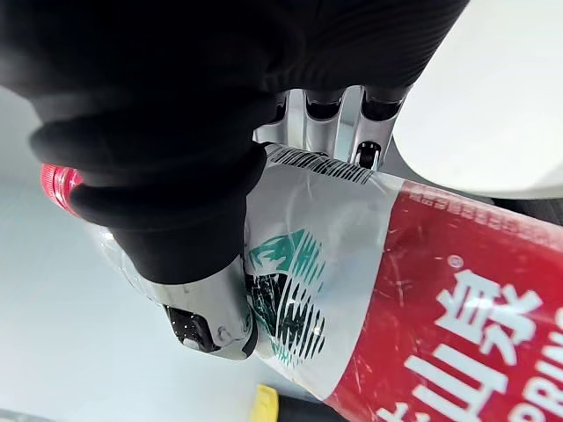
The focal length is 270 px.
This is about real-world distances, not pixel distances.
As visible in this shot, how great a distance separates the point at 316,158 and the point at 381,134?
0.047 metres

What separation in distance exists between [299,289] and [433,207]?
51mm

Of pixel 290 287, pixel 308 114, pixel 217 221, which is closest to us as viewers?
pixel 217 221

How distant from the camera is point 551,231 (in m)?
0.076

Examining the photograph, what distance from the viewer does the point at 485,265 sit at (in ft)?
0.242

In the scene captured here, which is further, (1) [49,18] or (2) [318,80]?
(2) [318,80]

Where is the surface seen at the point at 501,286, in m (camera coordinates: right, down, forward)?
(0.062, 0.018, 0.071)

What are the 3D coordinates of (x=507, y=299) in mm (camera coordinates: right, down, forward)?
(63, 21, 70)

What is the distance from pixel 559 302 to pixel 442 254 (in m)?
0.029

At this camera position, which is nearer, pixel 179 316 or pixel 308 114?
pixel 179 316

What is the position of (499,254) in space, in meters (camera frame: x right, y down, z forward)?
(0.063, 0.009, 0.074)

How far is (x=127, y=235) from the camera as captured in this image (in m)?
0.060

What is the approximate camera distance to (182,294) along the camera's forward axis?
0.238 ft

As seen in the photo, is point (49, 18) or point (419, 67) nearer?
point (49, 18)

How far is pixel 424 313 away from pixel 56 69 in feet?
0.323

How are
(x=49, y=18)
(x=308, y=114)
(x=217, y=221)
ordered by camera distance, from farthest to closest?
(x=308, y=114), (x=217, y=221), (x=49, y=18)

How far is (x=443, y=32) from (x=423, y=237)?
0.055 meters

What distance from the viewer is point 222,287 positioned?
0.077 metres

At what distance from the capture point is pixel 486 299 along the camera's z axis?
0.236ft

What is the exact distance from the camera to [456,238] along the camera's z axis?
0.261 feet

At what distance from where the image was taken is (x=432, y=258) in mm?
79

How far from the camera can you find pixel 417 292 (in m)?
0.078
